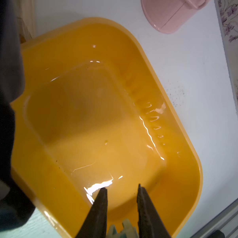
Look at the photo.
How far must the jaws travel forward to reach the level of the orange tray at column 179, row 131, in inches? Close to 3 in.
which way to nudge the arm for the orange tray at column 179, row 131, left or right right
